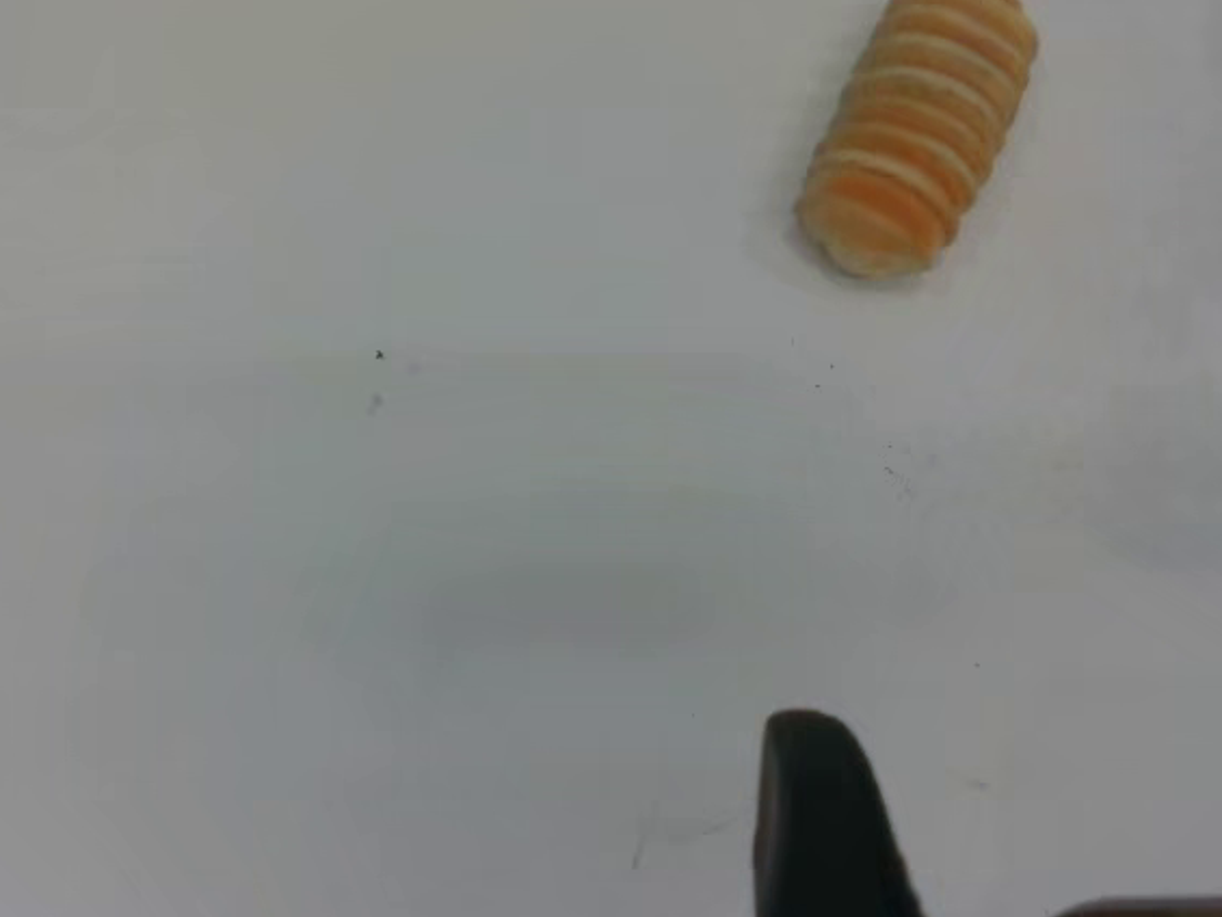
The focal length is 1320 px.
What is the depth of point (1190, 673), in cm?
44.4
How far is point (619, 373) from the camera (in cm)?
50.4
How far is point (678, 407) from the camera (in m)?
0.50
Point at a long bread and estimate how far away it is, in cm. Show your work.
Pixel: (918, 122)
Endpoints: (842, 89), (995, 159)
Size in the image = √((995 − 842)² + (159 − 89)²) = 168 px
Real size ≈ 6.5 cm
Distance from the camera = focal length × real size / size in the image = 1320 × 6.5 / 168 = 51.1 cm
